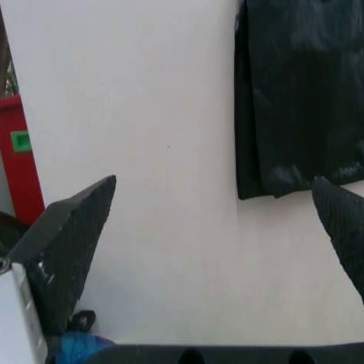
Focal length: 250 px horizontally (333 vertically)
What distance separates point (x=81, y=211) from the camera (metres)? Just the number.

0.098

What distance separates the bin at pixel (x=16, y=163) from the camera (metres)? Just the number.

0.679

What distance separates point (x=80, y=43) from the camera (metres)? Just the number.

0.460

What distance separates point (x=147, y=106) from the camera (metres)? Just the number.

0.487

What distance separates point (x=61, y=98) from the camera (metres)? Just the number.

0.486

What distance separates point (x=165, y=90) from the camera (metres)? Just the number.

0.480

